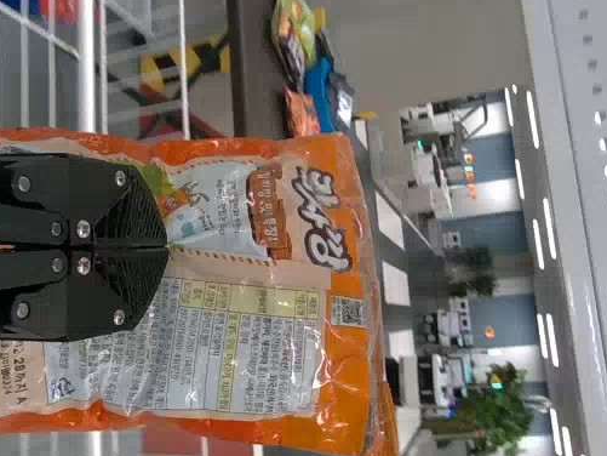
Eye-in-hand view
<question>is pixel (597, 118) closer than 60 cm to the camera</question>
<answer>yes</answer>
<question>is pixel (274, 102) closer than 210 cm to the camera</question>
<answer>yes</answer>
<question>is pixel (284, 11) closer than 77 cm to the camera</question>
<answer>no</answer>
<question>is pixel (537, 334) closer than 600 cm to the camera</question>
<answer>no</answer>
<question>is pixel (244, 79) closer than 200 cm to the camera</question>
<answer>yes</answer>
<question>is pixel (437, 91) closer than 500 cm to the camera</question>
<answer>yes</answer>
